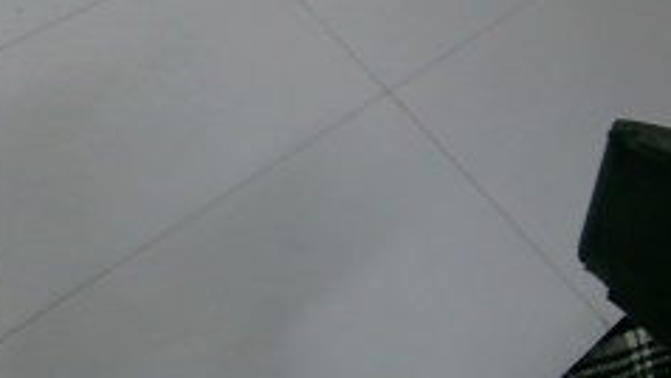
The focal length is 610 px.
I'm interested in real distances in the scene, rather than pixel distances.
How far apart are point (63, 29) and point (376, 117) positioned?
0.396 feet

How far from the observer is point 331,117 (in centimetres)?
22.5

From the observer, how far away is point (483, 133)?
23.7 centimetres

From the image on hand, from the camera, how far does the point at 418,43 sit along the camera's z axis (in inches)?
9.83

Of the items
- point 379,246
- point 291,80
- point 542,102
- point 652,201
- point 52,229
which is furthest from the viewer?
point 542,102

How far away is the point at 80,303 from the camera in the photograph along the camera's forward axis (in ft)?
0.57

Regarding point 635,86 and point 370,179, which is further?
point 635,86

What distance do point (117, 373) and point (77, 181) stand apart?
2.53 inches

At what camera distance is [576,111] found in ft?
0.82

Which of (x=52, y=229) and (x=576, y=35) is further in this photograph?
(x=576, y=35)

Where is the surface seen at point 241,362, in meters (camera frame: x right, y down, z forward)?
(-0.028, 0.052, 0.180)

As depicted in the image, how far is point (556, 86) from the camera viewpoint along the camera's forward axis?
0.836 ft

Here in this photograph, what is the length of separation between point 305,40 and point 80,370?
14.5 cm

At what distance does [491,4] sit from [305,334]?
162 mm

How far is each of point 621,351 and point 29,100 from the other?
21.4cm

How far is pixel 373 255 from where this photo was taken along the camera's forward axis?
20.5 centimetres

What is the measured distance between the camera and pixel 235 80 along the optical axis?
0.731ft

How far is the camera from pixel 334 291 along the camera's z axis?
0.644ft

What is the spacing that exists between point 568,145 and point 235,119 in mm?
124

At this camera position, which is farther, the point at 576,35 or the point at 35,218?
the point at 576,35

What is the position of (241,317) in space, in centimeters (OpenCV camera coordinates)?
(-2.9, 3.9, 18.6)

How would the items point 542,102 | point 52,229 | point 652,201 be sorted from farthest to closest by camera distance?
point 542,102, point 52,229, point 652,201

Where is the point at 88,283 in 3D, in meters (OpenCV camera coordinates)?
(-0.076, 0.029, 0.179)
